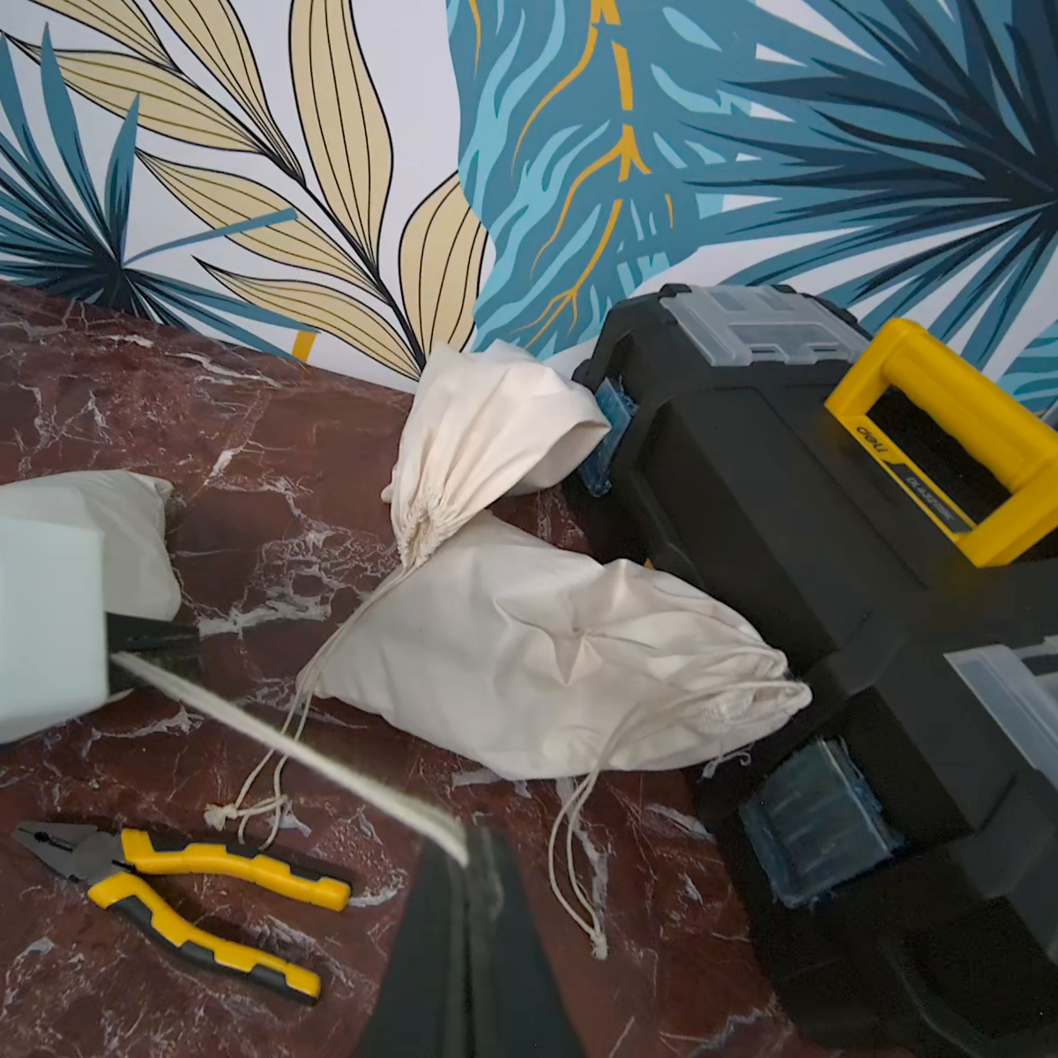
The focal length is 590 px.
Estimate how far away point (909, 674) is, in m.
0.238
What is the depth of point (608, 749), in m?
0.314
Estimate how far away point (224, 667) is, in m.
0.401
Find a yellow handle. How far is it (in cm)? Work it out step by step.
Position in the image: (257, 868)
Opposite edges: (121, 846), (350, 891)
Size in pixels = sqrt((350 - 121)^2 + (891 - 846)^2) = 233 px
True size: about 12.2 cm
Distance = focal length * true size / size in pixels = 590 * 12.2 / 233 = 30.9 cm
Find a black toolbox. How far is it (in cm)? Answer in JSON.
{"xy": [1021, 839], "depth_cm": 20.0}
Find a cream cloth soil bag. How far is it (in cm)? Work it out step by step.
Position in the image: (551, 663)
Opposite edges: (395, 534), (776, 729)
Size in pixels = sqrt((776 - 395)^2 + (729 - 534)^2) = 428 px
True size: about 23.5 cm
Distance = focal length * true size / size in pixels = 590 * 23.5 / 428 = 32.4 cm
